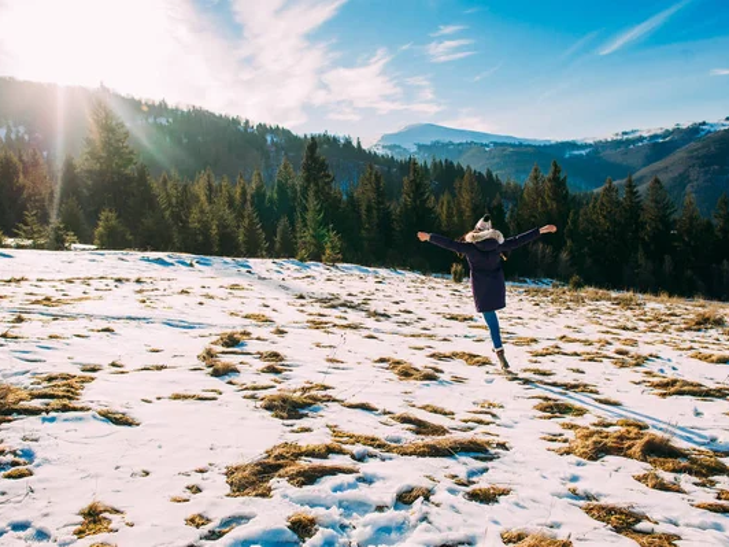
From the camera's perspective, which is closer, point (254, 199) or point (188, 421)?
point (188, 421)

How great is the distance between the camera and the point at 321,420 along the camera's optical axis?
4.75 m

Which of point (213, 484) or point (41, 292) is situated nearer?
point (213, 484)

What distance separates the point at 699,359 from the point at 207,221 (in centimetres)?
3907

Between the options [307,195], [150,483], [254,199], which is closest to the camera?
[150,483]

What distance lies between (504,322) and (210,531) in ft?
35.6

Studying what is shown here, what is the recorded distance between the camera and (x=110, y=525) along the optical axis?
278 centimetres

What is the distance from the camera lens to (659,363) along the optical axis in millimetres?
7991

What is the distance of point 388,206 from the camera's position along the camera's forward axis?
54.4m

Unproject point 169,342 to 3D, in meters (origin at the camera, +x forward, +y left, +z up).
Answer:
(7.57, 3.45, -1.21)

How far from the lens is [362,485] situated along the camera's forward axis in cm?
344

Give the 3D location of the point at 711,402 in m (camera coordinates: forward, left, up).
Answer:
(5.86, -5.02, -1.86)

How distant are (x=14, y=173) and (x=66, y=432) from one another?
69.2 m

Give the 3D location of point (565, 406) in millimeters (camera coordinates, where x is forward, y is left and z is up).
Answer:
(5701, -2785, -1841)

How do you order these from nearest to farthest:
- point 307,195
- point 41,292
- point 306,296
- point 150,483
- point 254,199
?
point 150,483 < point 41,292 < point 306,296 < point 307,195 < point 254,199

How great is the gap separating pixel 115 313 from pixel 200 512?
24.8 ft

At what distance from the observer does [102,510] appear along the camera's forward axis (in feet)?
9.61

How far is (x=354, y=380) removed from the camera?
634 cm

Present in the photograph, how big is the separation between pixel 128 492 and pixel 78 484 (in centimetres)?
40

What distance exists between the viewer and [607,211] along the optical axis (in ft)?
186

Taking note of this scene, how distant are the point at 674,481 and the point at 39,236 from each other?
106 feet

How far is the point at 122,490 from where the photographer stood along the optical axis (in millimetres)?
3196

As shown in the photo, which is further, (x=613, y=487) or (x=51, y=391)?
(x=51, y=391)
